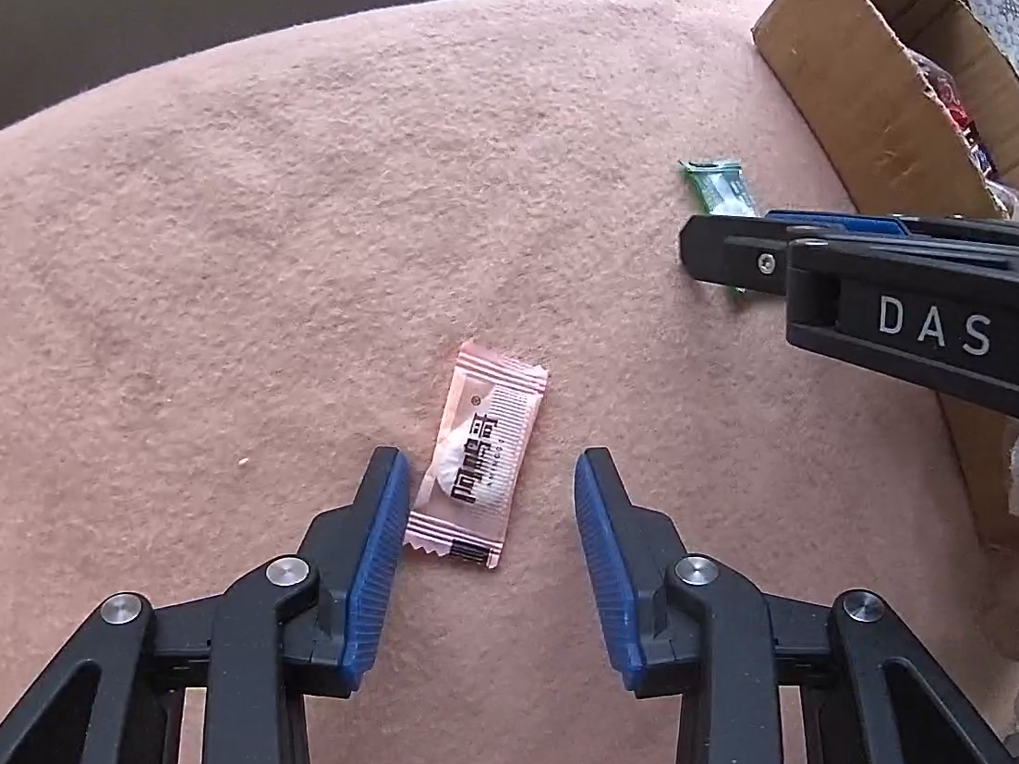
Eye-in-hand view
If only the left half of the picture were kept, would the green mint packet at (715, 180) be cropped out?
Yes.
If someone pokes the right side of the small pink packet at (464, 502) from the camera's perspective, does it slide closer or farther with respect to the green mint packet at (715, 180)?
Farther.
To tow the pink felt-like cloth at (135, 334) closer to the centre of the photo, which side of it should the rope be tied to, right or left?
Right.
